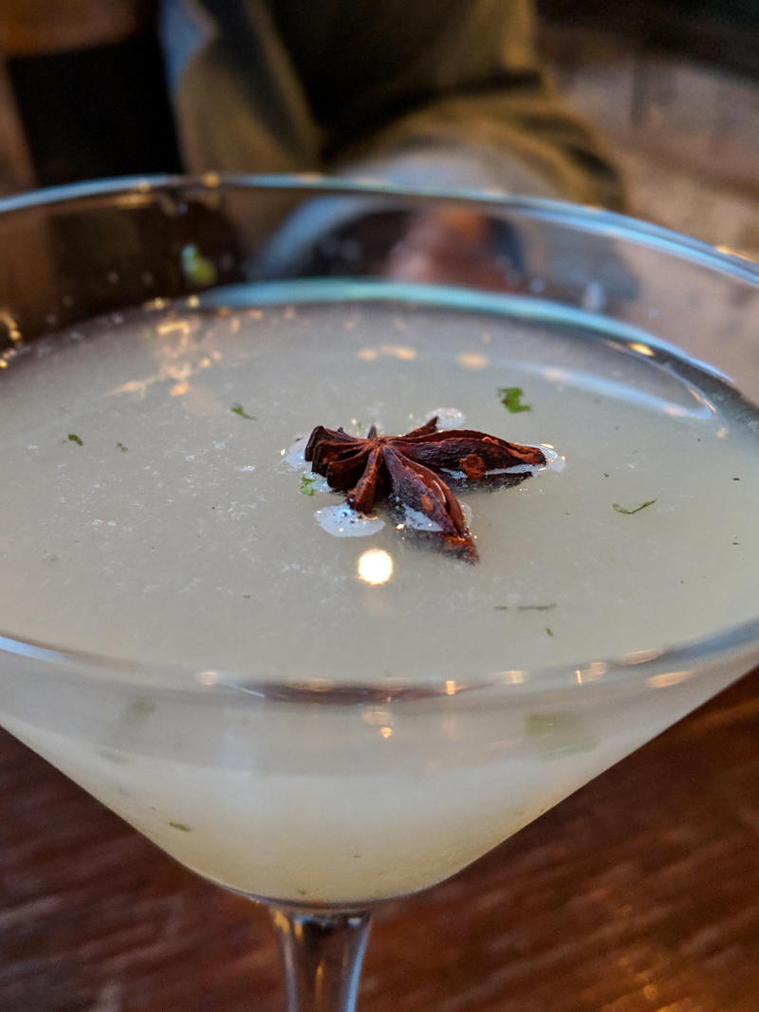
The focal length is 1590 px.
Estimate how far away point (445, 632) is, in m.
0.153
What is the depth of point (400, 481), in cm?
17.0
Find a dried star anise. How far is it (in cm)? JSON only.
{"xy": [418, 471], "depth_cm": 17.0}
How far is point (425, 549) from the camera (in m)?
0.164
